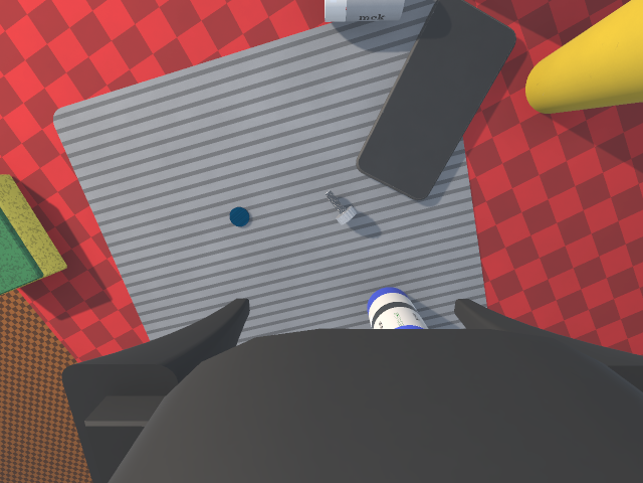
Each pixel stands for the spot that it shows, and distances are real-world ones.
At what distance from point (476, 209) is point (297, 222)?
176 mm

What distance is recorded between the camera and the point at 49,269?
11.38 inches

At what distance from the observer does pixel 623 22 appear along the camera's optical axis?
166 mm

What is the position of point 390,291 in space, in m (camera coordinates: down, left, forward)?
(0.050, -0.070, 0.295)

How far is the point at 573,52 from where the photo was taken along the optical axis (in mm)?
203

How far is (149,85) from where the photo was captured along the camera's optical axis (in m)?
0.27

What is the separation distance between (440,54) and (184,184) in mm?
259

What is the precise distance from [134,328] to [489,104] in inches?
16.85

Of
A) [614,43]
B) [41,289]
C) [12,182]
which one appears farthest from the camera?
[41,289]

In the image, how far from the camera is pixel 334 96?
0.26 meters

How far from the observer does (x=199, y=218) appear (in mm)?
293

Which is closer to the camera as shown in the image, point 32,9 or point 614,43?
point 614,43

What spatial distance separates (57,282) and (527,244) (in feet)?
1.62

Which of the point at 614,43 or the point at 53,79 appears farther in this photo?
the point at 53,79

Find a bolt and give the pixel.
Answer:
(341, 209)

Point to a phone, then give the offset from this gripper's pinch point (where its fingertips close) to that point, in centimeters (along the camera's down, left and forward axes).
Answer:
[435, 97], offset (-14.8, -8.9, 15.5)

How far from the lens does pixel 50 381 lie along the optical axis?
1369 mm

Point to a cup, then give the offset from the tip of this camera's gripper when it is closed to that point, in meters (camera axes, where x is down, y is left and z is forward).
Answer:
(593, 66), offset (-0.134, -0.164, 0.087)

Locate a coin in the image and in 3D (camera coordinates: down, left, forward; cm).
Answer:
[239, 216], at (-2.4, 8.1, 29.0)

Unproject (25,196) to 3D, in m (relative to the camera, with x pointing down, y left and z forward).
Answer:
(-0.045, 0.297, 0.293)

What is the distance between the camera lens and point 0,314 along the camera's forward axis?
50.80 inches
